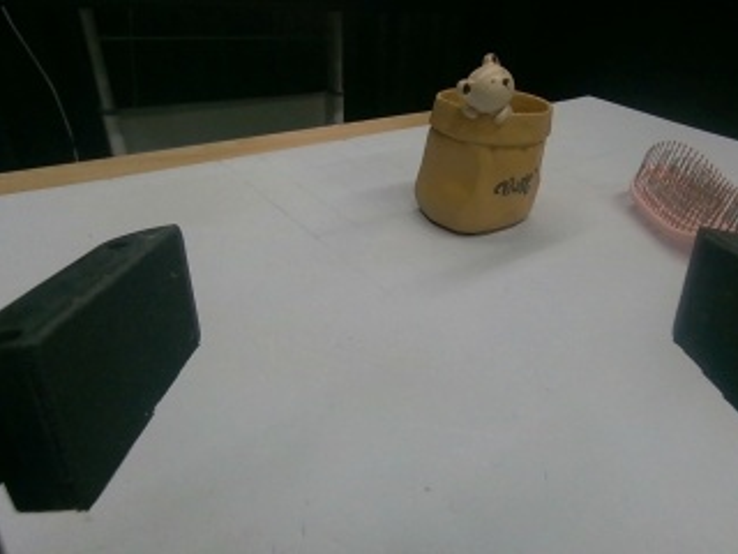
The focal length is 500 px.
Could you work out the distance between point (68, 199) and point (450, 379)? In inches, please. Approximately 11.1 in.
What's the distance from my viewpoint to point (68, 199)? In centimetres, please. Approximately 34.3 cm.
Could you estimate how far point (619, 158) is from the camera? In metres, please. Approximately 0.471 m.
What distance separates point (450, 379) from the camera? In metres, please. Approximately 0.212 m.
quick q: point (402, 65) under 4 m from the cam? Yes.
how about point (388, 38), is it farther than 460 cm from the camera No.
